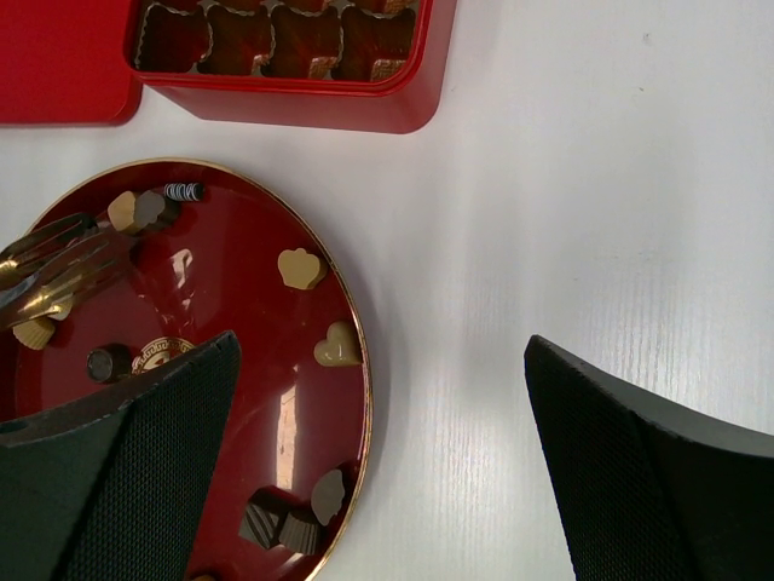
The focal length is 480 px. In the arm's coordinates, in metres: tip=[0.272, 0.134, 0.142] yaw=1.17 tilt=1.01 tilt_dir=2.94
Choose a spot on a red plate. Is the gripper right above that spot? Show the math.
Red plate: pixel (208, 279)
Going straight down, the gripper lands at: (450, 344)
Error right in the picture ~ -0.161 m
Error up in the picture ~ 0.041 m
Picture right, in the arm's axes = (cos(yaw), sin(yaw)) = (cos(1.17), sin(1.17)) = (0.390, 0.921)
Picture up, in the arm's axes = (-sin(yaw), cos(yaw)) = (-0.921, 0.390)
Move = error right * picture right + error up * picture up = -0.161 * (0.390, 0.921) + 0.041 * (-0.921, 0.390) = (-0.101, -0.132) m
Goal = tip + move = (0.272, 0.134) + (-0.101, -0.132) = (0.171, 0.002) m
Length of the move = sqrt((-0.101)**2 + (-0.132)**2) = 0.166 m
Lined up (within 0.02 m)? 0.166 >= 0.02, so no
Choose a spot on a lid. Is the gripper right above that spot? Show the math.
Lid: pixel (65, 75)
Going straight down, the gripper lands at: (450, 344)
Error right in the picture ~ -0.294 m
Error up in the picture ~ 0.201 m
Picture right, in the arm's axes = (cos(yaw), sin(yaw)) = (cos(1.17), sin(1.17)) = (0.390, 0.921)
Picture up, in the arm's axes = (-sin(yaw), cos(yaw)) = (-0.921, 0.390)
Move = error right * picture right + error up * picture up = -0.294 * (0.390, 0.921) + 0.201 * (-0.921, 0.390) = (-0.300, -0.192) m
Goal = tip + move = (0.272, 0.134) + (-0.300, -0.192) = (-0.028, -0.058) m
Length of the move = sqrt((-0.300)**2 + (-0.192)**2) = 0.356 m
Lined up (within 0.02 m)? 0.356 >= 0.02, so no
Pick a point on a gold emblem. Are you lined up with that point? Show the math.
Gold emblem: pixel (162, 350)
Going straight down, the gripper lands at: (450, 344)
Error right in the picture ~ -0.197 m
Error up in the picture ~ -0.007 m
Picture right, in the arm's axes = (cos(yaw), sin(yaw)) = (cos(1.17), sin(1.17)) = (0.390, 0.921)
Picture up, in the arm's axes = (-sin(yaw), cos(yaw)) = (-0.921, 0.390)
Move = error right * picture right + error up * picture up = -0.197 * (0.390, 0.921) + (-0.007) * (-0.921, 0.390) = (-0.070, -0.184) m
Goal = tip + move = (0.272, 0.134) + (-0.070, -0.184) = (0.202, -0.050) m
Length of the move = sqrt((-0.070)**2 + (-0.184)**2) = 0.197 m
Lined up (within 0.02 m)? 0.197 >= 0.02, so no
